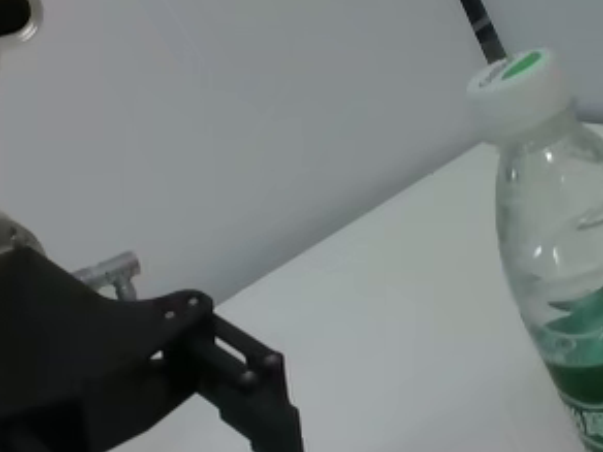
Which is nearer in depth, the point at (x=434, y=155) or the point at (x=416, y=248)?
Answer:
The point at (x=416, y=248)
Would the point at (x=155, y=162) be more than 2 m from the camera in this shot? Yes or no?
Answer:
No
the camera and the point at (x=356, y=254) less than 1.9 m apart? Yes or no?
Answer:
Yes
